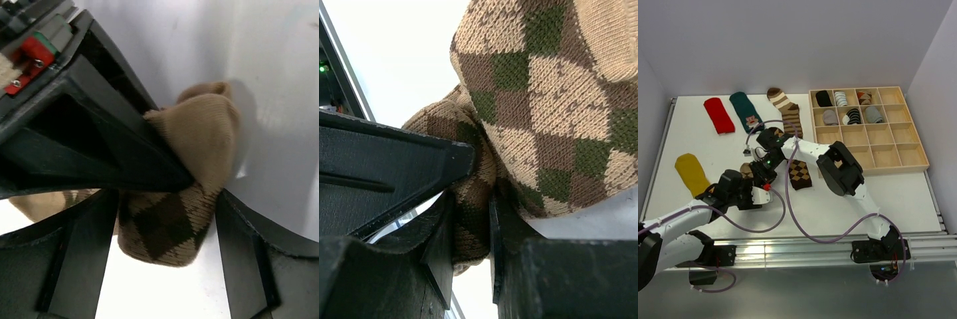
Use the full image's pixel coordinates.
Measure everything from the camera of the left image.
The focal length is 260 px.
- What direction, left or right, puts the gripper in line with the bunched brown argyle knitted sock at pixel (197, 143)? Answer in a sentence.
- The lateral correction needed for the bunched brown argyle knitted sock at pixel (197, 143) is to the right.
